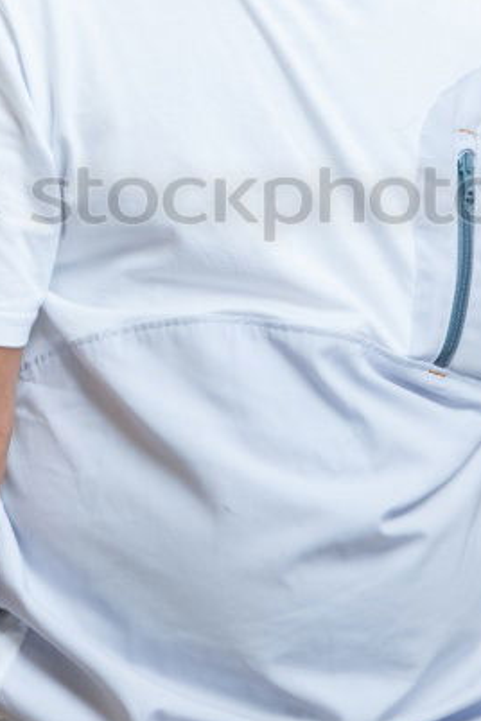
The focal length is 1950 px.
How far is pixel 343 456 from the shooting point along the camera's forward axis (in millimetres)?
1346

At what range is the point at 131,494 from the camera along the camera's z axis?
4.41 feet

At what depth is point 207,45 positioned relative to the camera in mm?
1294

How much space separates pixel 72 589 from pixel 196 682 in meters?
0.11

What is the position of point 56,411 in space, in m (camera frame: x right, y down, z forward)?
(-0.13, 0.03, 1.34)

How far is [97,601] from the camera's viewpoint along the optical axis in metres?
1.38

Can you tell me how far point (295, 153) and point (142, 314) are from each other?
0.15 metres

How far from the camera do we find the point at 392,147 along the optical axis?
134 centimetres

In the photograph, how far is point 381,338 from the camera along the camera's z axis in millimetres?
1347

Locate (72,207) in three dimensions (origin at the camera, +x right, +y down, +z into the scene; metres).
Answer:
(-0.11, -0.10, 1.30)

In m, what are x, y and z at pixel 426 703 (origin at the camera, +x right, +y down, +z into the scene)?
(0.13, 0.25, 1.43)

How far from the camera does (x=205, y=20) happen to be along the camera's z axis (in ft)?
4.25

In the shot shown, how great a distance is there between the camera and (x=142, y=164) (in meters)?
1.28

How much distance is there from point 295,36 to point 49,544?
1.28ft

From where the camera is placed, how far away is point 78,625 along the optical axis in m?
1.37

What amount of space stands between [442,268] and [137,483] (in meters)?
0.26

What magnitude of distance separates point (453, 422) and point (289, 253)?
0.18m

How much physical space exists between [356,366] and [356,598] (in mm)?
167
